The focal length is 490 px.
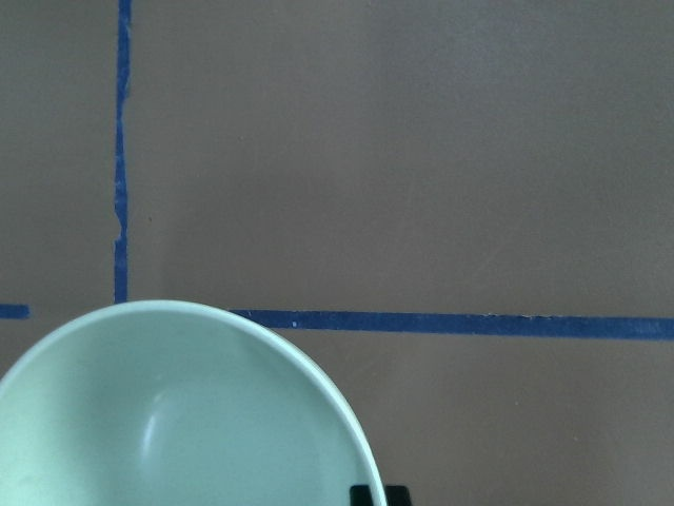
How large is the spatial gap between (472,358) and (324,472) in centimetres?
9.0

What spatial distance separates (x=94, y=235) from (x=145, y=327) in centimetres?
14.8

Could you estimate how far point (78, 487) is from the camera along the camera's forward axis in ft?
0.607

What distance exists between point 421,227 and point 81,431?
172mm

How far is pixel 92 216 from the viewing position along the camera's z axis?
0.301 metres

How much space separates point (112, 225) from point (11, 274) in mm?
86

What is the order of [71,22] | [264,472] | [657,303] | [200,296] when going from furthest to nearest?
[71,22], [200,296], [657,303], [264,472]

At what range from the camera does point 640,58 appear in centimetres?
21.7

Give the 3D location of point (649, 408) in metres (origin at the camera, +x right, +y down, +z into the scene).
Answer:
(0.137, 0.069, 0.214)

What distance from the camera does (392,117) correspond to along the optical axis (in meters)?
0.249

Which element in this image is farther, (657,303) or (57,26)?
(57,26)

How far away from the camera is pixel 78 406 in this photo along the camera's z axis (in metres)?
0.184

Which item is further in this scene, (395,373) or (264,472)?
(395,373)

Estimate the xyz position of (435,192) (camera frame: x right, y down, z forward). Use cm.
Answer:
(4.8, -2.9, 24.2)

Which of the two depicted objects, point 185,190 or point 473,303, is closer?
point 473,303

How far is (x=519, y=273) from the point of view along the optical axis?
230 mm

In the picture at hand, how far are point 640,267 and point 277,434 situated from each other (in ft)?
0.569

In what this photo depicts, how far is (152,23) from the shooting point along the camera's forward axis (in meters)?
0.292

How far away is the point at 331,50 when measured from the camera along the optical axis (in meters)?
0.259

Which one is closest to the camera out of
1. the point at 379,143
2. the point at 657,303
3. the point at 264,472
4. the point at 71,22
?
the point at 264,472

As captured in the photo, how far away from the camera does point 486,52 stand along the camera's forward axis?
23.6 centimetres

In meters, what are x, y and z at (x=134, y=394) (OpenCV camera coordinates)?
(-0.080, 0.056, 0.190)

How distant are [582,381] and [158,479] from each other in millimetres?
188
